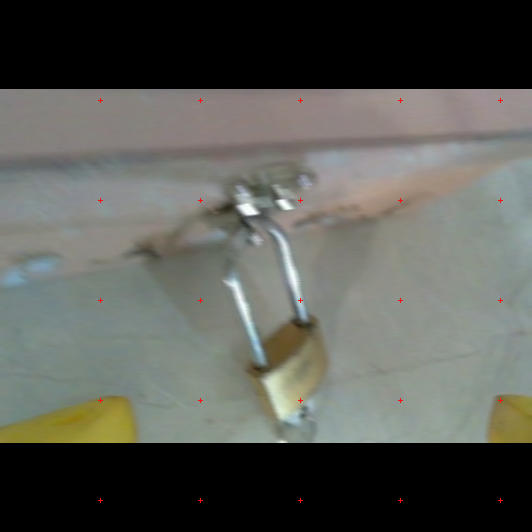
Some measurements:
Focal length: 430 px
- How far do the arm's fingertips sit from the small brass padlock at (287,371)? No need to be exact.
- 5 cm.
